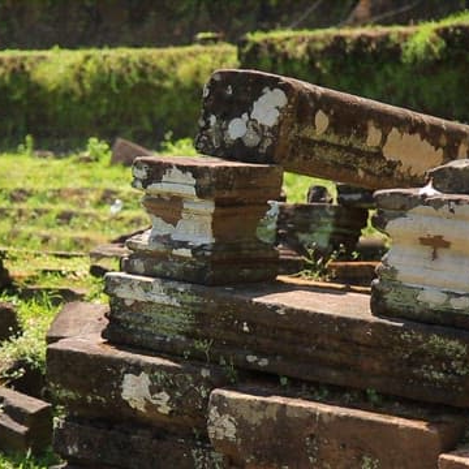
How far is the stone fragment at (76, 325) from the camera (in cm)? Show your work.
Edge pixels: (46, 333), (107, 321)
Physical size ≈ 30.5 cm
Apparent size = sqrt((107 - 46)^2 + (333 - 321)^2) = 62 px
Focal length ≈ 1200 px
Distance from the camera = focal length * physical size / apparent size = 1200 * 30.5 / 62 = 590.3 cm
